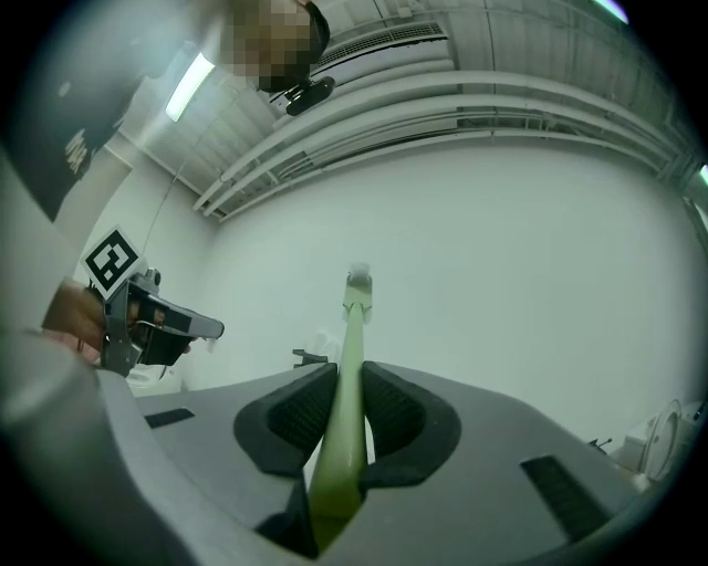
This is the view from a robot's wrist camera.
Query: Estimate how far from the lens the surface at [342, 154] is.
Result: 1277 millimeters
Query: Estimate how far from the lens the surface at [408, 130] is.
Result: 1001 millimeters
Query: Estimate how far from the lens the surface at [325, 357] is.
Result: 690 millimeters
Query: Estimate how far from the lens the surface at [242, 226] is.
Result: 1741 millimeters
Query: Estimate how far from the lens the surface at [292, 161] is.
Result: 1365 millimeters
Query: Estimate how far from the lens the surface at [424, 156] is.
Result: 1034 millimeters
